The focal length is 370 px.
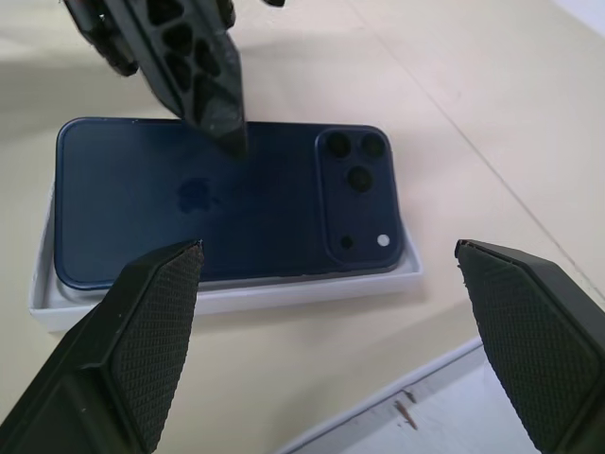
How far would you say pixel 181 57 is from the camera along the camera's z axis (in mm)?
94

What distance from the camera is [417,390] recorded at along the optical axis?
0.563 ft

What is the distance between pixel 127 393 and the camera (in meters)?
0.06

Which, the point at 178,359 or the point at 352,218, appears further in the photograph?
the point at 352,218

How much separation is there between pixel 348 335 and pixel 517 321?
0.382 feet

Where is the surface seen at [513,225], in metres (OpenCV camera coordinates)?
(0.150, -0.001, 0.257)

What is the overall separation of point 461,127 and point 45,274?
1.029 ft

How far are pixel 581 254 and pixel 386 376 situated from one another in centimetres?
17.8

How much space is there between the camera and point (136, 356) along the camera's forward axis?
0.207ft

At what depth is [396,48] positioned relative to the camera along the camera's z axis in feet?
1.25

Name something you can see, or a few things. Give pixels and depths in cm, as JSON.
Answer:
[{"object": "shallow white box", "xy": [237, 298], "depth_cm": 17.6}]

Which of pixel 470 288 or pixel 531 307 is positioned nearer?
pixel 531 307

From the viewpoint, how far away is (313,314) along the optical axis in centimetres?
18.6

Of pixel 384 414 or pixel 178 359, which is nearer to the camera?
pixel 178 359

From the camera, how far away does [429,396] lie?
17.1 cm

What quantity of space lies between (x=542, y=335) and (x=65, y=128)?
184mm

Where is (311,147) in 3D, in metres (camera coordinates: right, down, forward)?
(0.007, -0.041, 0.192)

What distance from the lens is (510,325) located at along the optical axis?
7.7 centimetres
